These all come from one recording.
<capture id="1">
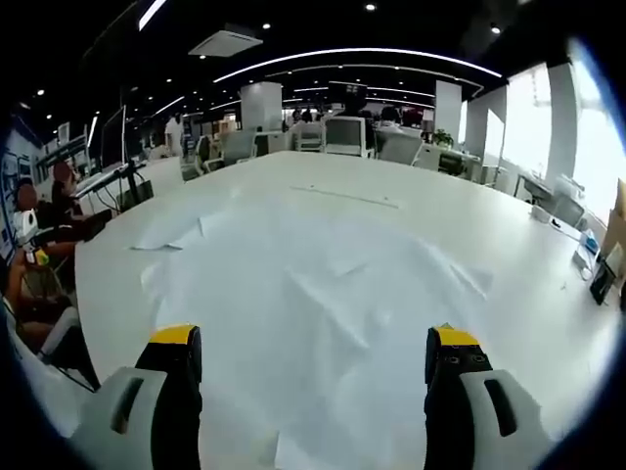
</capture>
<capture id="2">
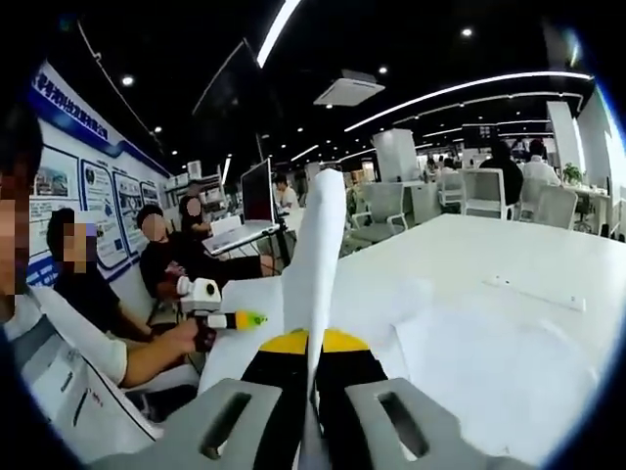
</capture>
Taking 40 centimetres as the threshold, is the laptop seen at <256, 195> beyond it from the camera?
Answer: Yes
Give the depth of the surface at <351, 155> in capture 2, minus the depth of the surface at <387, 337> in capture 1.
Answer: 519.8 centimetres
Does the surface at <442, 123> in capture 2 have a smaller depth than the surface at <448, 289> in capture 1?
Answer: No
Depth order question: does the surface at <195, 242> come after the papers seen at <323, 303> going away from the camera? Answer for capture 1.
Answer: Yes
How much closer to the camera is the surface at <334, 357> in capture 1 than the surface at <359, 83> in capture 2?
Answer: 222.6 centimetres
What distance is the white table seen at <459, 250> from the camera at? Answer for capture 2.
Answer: About 52.0 centimetres
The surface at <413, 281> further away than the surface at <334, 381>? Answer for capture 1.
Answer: Yes
